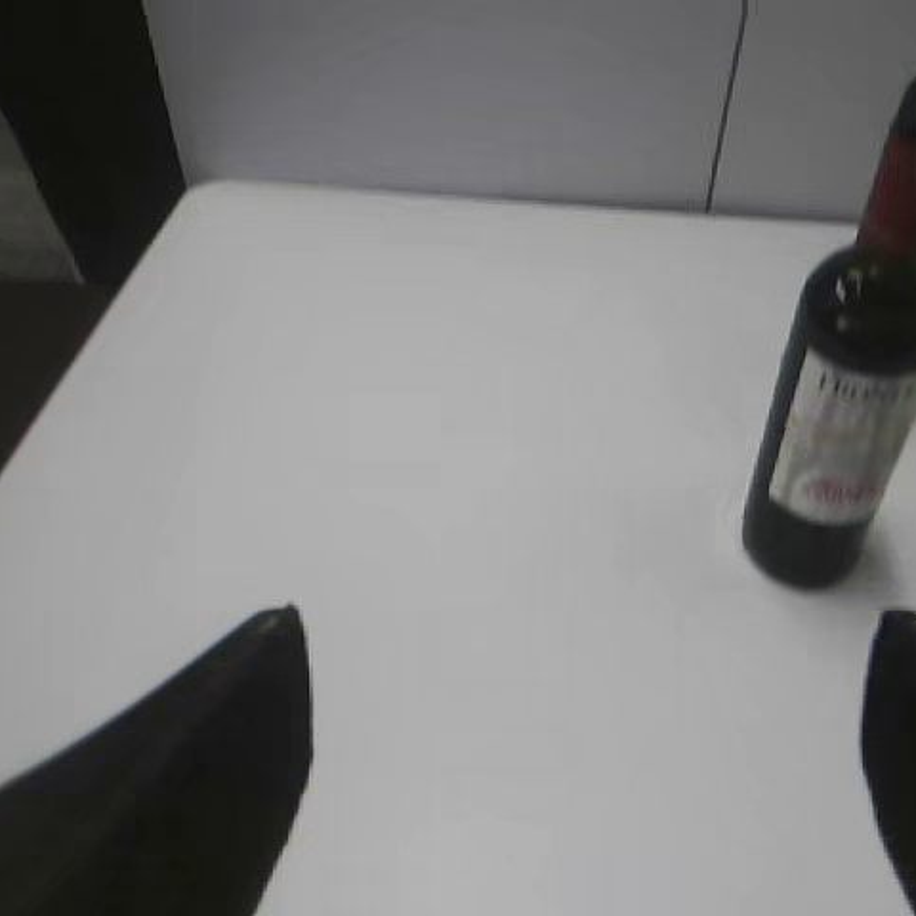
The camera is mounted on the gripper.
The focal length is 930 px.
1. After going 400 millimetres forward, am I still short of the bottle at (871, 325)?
No.
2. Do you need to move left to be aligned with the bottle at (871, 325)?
No.
